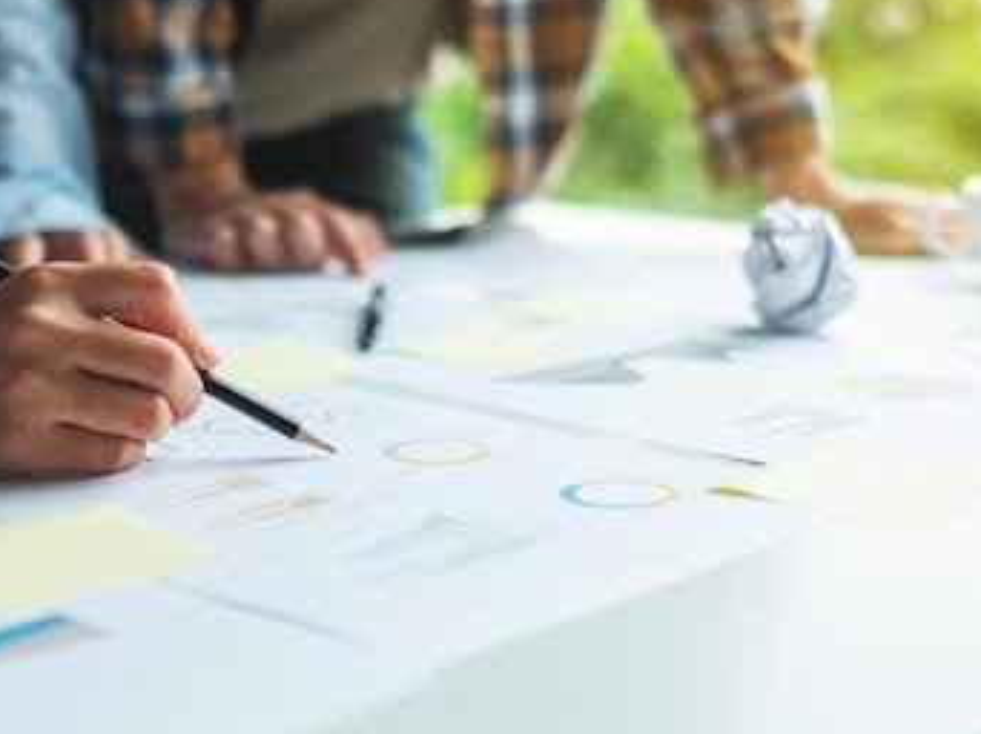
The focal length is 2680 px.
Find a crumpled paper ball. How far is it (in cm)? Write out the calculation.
Location: (798, 268)
Endpoints: (790, 202), (807, 331)
Apparent span = √((807 − 790)² + (331 − 202)²) = 130 px
Physical span ≈ 5.9 cm
Distance = focal length × physical span / apparent span = 2680 × 5.9 / 130 = 121.6 cm
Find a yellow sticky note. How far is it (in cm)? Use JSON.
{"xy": [47, 557], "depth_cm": 86.2}
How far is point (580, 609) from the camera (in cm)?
82.5
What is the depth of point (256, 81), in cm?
168.4
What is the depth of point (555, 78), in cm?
160.3
